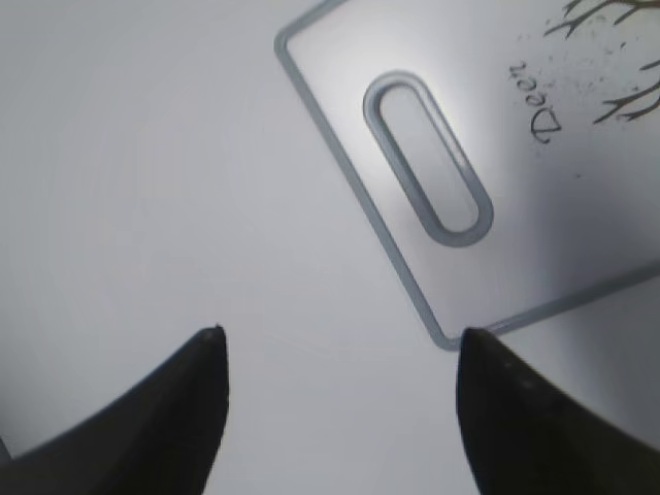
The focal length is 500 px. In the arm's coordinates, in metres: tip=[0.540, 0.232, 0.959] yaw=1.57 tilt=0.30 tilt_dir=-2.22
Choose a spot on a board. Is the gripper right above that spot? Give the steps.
Board: pixel (578, 196)
Where the gripper would land: (415, 233)
Offset right in the image ≈ 0.086 m
Offset up in the image ≈ 0.025 m
Image right, in the arm's axes = (cos(yaw), sin(yaw)) = (cos(1.57), sin(1.57)) = (0.001, 1.000)
Image up, in the arm's axes = (-sin(yaw), cos(yaw)) = (-1.000, 0.001)
Move = offset right × image right + offset up × image up = 0.086 × (0.001, 1.000) + 0.025 × (-1.000, 0.001) = (-0.025, 0.086) m
Goal = tip + move = (0.540, 0.232) + (-0.025, 0.086) = (0.515, 0.318) m
Length of the move = √((-0.025)² + 0.086²) = 0.090 m
Lined up (within 0.02 m)? 0.090 ≥ 0.02, so no
